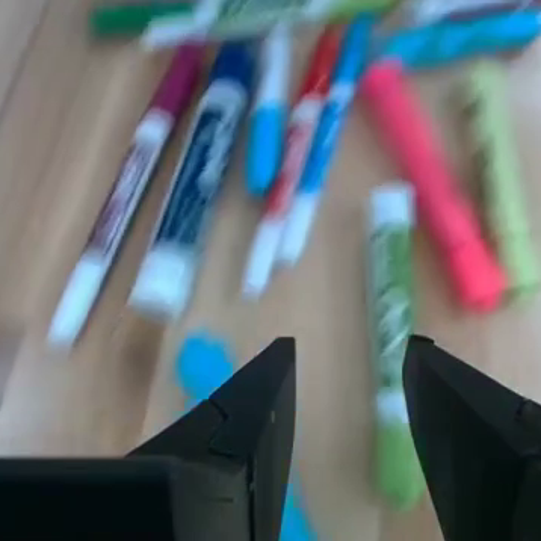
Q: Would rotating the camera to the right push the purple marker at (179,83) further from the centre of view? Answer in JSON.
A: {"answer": "yes"}
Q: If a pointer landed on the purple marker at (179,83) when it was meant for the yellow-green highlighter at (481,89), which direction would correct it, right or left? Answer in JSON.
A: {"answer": "right"}
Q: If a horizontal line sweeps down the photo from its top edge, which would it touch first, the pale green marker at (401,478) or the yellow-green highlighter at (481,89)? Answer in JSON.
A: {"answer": "the yellow-green highlighter"}
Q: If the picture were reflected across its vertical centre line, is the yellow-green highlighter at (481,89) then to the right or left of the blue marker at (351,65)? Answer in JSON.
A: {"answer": "left"}
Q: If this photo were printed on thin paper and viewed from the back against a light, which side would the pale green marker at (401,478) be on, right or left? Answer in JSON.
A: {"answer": "left"}
